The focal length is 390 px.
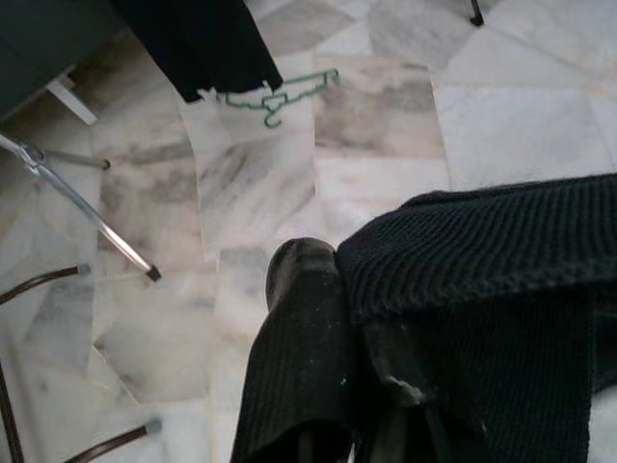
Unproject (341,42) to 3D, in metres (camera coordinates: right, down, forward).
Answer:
(0.075, -0.519, 1.078)

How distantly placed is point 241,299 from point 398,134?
1.700ft

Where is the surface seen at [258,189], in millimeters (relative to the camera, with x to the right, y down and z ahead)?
(-133, -97, 933)

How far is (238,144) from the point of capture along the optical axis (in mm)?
1005

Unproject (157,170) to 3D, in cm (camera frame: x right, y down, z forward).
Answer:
(-41.7, -15.9, 103.1)

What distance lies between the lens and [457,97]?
92.0 cm

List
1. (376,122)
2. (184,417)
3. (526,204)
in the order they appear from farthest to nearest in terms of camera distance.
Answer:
(376,122), (184,417), (526,204)

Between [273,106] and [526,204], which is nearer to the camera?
[526,204]

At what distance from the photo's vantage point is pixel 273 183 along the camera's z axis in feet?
3.05

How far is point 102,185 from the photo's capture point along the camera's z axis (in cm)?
105.5

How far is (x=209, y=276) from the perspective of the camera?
34.16 inches

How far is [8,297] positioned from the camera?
2.771ft

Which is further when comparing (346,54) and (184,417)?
(346,54)

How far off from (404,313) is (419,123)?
0.92 meters

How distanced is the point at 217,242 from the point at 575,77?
2.937ft

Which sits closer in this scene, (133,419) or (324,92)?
(133,419)

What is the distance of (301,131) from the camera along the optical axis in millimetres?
976

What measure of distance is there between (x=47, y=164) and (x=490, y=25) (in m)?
1.08

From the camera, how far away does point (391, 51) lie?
3.353ft

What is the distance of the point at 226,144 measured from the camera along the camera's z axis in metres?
1.01

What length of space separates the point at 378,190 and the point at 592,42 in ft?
2.01

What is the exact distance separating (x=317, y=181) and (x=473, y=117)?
15.20 inches

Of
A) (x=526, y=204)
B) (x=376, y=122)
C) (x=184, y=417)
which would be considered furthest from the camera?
(x=376, y=122)
